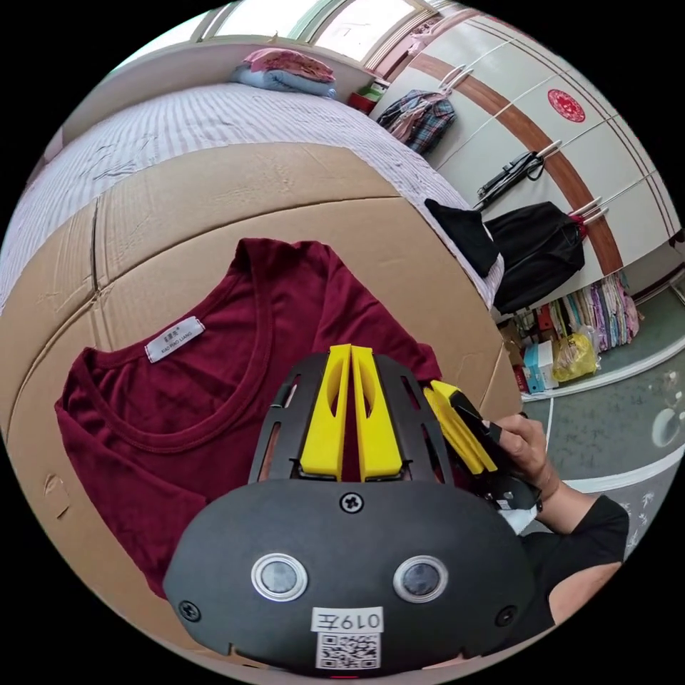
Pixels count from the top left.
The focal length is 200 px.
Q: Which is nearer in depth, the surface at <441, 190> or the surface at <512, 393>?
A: The surface at <512, 393>.
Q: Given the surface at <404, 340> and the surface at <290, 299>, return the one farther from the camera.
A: The surface at <404, 340>.
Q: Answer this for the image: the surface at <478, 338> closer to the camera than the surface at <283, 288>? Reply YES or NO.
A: NO.
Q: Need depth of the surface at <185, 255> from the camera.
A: Roughly 0.332 m.
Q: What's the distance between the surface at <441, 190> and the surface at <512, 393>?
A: Roughly 1.557 m.
